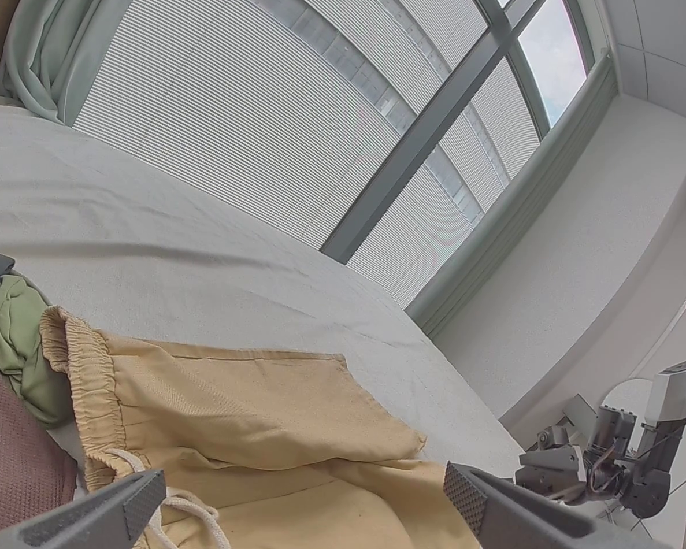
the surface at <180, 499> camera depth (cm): 14.7
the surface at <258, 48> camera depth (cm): 94.9
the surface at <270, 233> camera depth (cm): 109.1
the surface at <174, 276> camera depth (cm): 41.2
